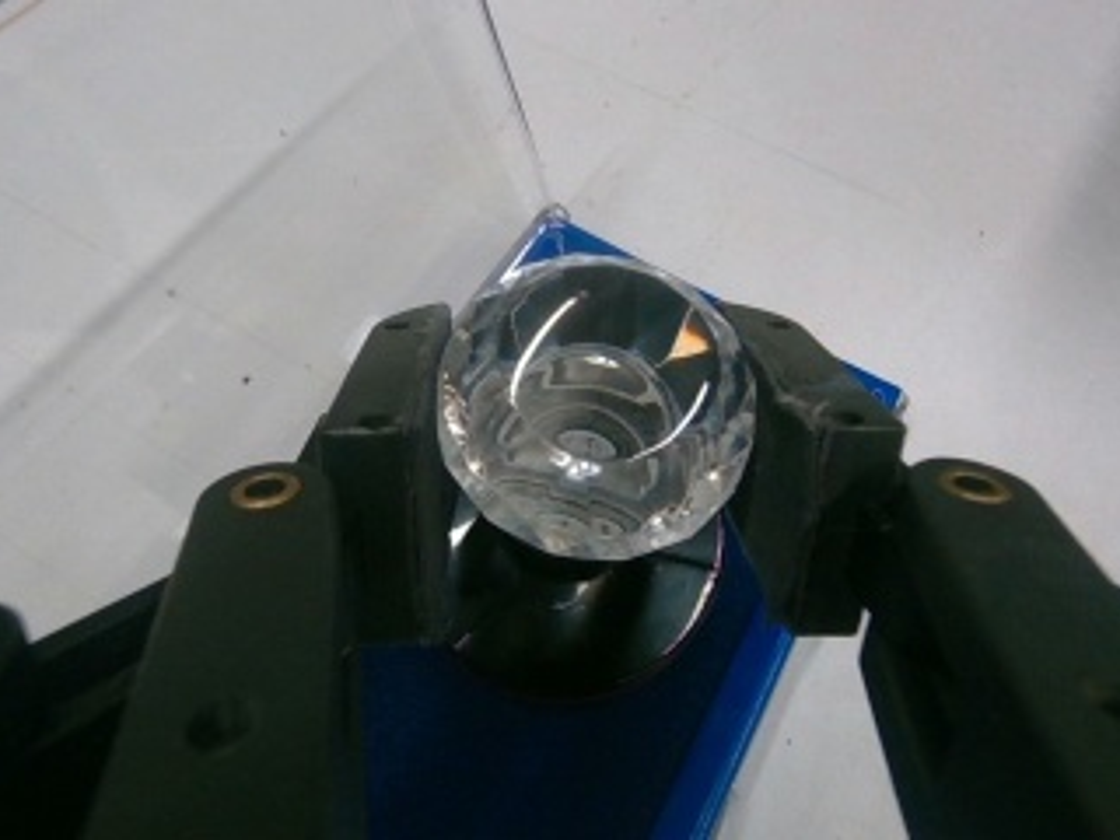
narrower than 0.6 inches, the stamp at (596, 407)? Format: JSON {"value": false}
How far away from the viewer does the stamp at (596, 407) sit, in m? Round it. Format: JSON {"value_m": 0.08}
